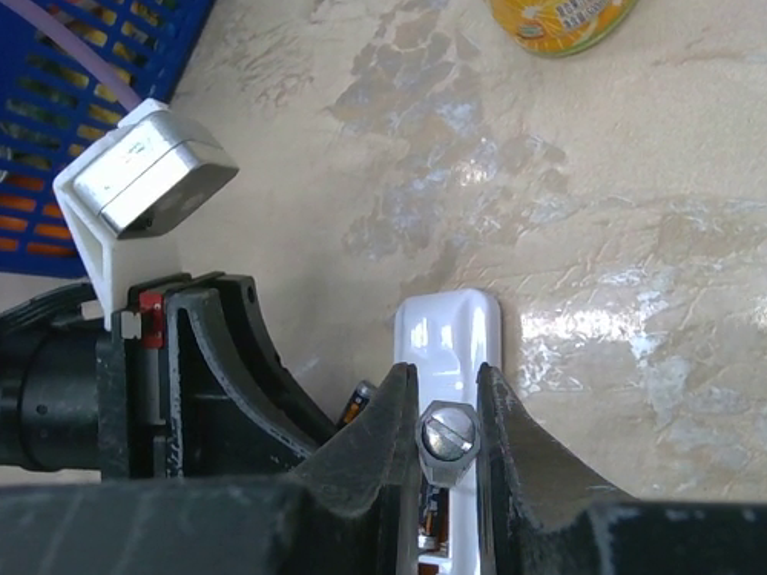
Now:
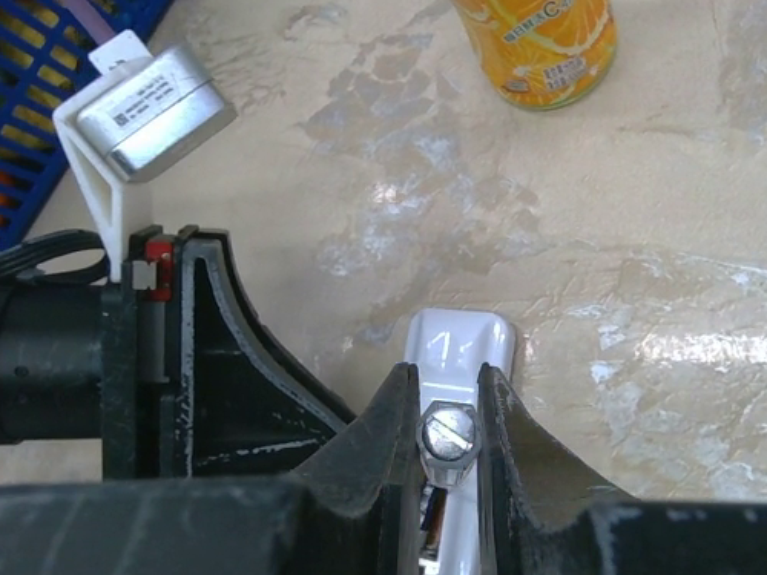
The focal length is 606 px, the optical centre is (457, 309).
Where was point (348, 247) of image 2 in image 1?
[377, 229]
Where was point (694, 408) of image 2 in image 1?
[753, 383]
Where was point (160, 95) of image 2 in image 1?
moved
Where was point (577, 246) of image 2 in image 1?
[611, 204]
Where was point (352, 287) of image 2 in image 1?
[382, 271]
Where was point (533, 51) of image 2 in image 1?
out of view
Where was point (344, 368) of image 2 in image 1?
[377, 356]
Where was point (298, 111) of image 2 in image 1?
[326, 94]
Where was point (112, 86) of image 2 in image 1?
moved
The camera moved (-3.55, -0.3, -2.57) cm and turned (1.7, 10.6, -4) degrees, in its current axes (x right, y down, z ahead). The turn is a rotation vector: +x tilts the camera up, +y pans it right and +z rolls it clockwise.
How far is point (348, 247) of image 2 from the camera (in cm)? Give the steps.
Same point in image 1: (377, 229)
Lens distortion: small
Without the rotation = (377, 229) rotated by (-1.7, -10.6, 4) degrees = (265, 235)
Shift in x = 265 - 348 = -83 px
Pixels from centre = 265 - 457 = -192 px
Depth = (focal length * move right - pixels from centre * move ahead) / shift = (606 * (-3.55) - (-192) * (-2.57)) / (-83) = (-2151.3 - 493.44) / (-83) = -2644.74 / (-83) = 31.9 cm
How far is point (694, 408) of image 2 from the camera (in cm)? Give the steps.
Same point in image 1: (753, 383)
Lens distortion: small
Without the rotation = (753, 383) rotated by (-1.7, -10.6, 4) degrees = (619, 411)
Shift in x = 619 - 694 = -75 px
Pixels from centre = 619 - 457 = 162 px
Depth = (focal length * move right - pixels from centre * move ahead) / shift = (606 * (-3.55) - 162 * (-2.57)) / (-75) = (-2151.3 - (-416.34)) / (-75) = -1734.96 / (-75) = 23.1 cm
